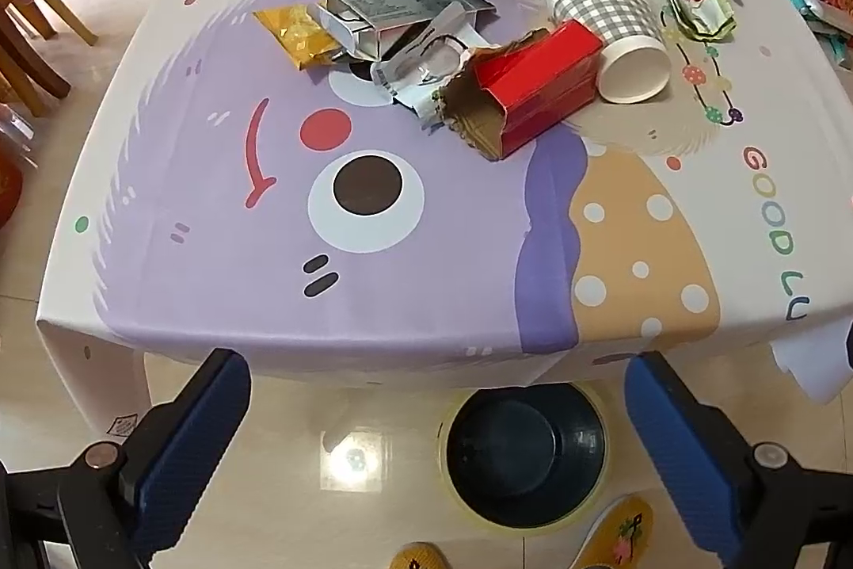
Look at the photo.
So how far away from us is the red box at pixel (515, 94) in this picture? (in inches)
10.8 in.
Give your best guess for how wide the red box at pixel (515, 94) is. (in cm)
5.7 cm.
